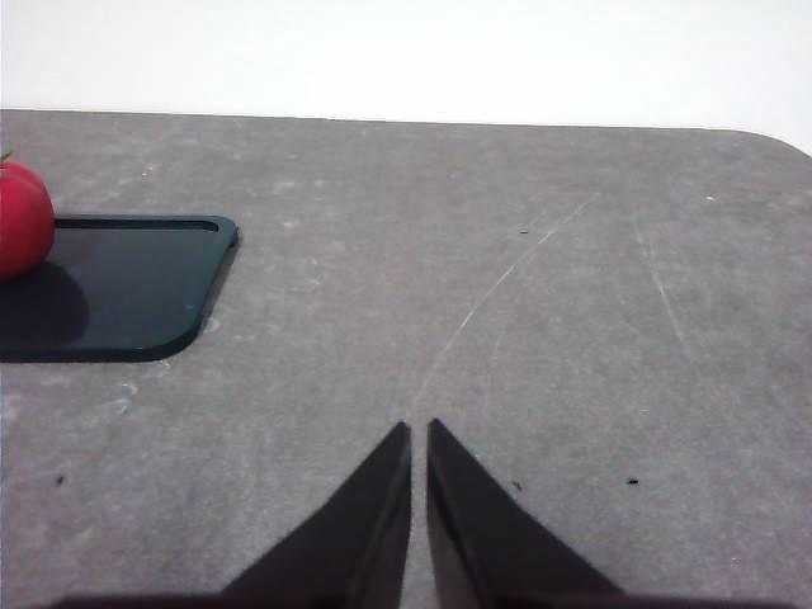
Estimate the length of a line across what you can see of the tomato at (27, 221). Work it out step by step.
Real span ≈ 6.2 cm
Edges: (27, 168), (27, 270)
Apparent span = 270 − 168 = 102 px
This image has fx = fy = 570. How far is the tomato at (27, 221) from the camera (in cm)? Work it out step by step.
Distance from the camera = focal length × real span / apparent span = 570 × 6.2 / 102 = 34.6 cm
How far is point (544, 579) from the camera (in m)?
0.07
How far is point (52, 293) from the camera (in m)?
0.35
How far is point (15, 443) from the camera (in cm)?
25.9
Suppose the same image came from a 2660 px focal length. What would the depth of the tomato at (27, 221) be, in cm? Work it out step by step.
Distance from the camera = focal length × real span / apparent span = 2660 × 6.2 / 102 = 161.7 cm
